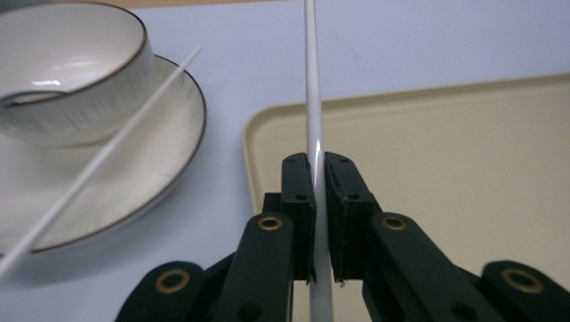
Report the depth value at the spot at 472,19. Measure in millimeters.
381 millimeters.
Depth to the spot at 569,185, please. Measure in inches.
8.7 inches from the camera.
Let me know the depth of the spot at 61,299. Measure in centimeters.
Looks like 15.9 centimeters.
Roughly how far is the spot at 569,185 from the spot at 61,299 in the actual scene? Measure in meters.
Around 0.349 meters, point to point.
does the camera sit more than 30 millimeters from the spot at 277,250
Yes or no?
yes
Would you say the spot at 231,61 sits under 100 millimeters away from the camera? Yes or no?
no
